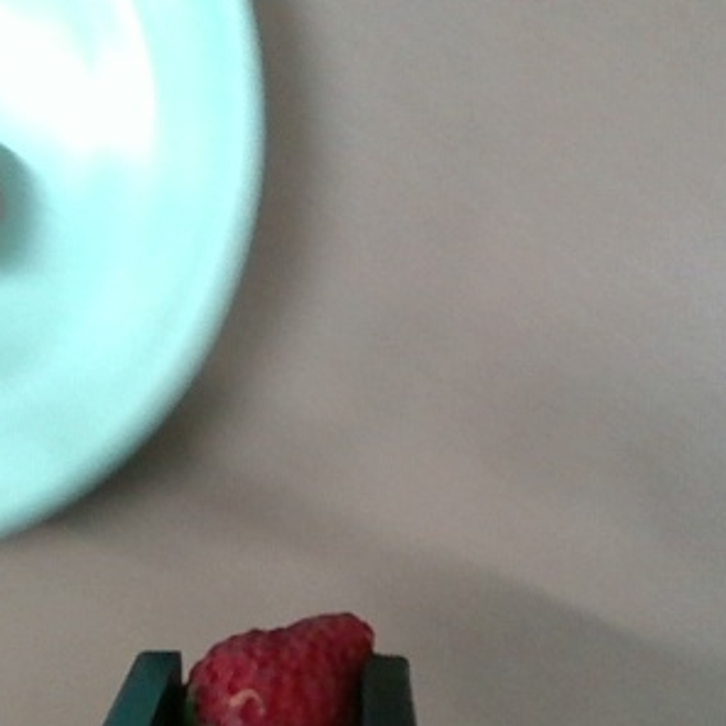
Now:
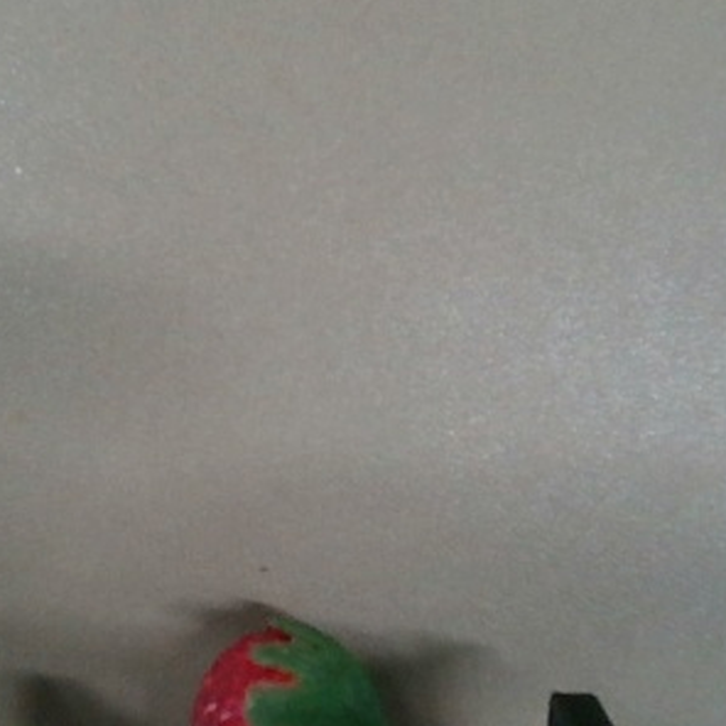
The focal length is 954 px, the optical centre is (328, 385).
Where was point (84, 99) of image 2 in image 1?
out of view
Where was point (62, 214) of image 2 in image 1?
out of view
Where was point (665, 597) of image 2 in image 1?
out of view
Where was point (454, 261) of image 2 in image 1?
out of view
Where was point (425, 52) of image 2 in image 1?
out of view
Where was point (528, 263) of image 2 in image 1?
out of view
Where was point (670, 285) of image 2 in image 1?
out of view
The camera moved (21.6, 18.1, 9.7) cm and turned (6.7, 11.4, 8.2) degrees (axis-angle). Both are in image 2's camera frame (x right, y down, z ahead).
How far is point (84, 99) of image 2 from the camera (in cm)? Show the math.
Same point in image 1: out of view, so can't triangulate
Depth ≈ 15.2 cm
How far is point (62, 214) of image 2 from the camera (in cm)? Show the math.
Same point in image 1: out of view, so can't triangulate
Depth ≈ 15.3 cm
